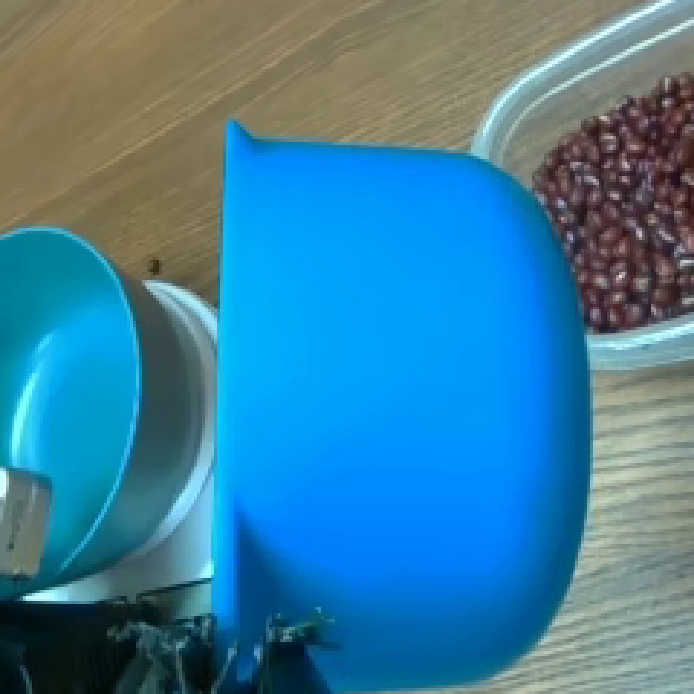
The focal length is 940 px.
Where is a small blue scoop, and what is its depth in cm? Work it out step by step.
Pixel: (403, 336)
Opposite edges: (217, 406), (587, 414)
Size in pixels = √((587 − 217)² + (414 − 406)²) = 370 px
Real size ≈ 3.8 cm
Depth = focal length × real size / size in pixels = 940 × 3.8 / 370 = 9.7 cm
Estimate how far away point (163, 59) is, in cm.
56.0
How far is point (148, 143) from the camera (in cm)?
54.9
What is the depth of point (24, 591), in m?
0.397
